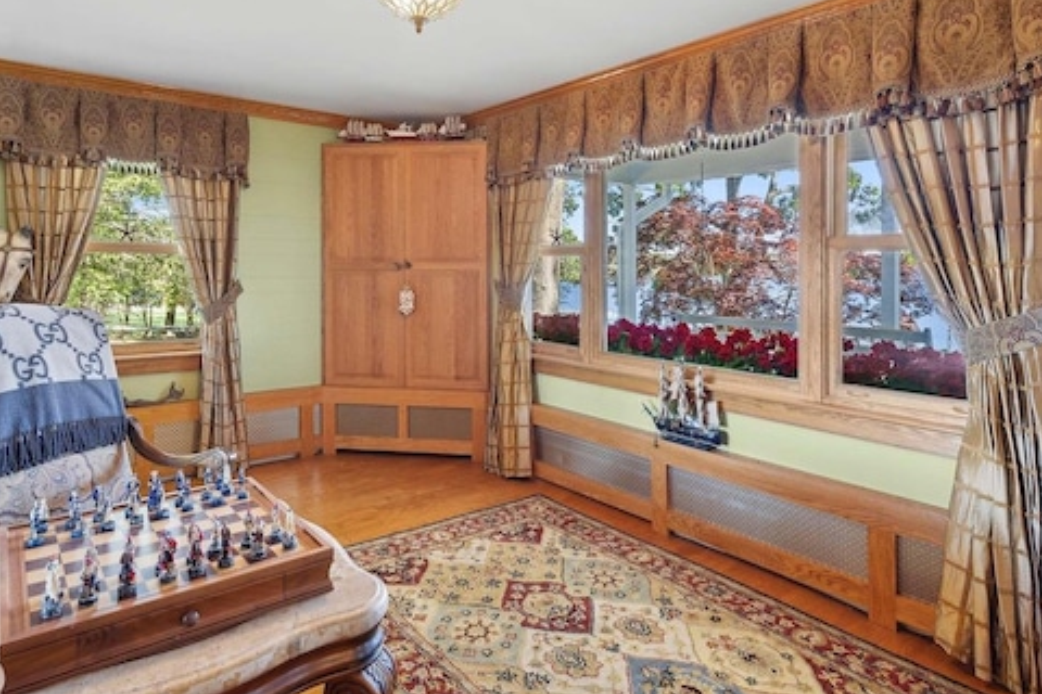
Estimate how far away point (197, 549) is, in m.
1.317
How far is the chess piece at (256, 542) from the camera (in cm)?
140.0
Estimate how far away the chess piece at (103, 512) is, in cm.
154.2
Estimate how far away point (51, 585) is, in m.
1.169
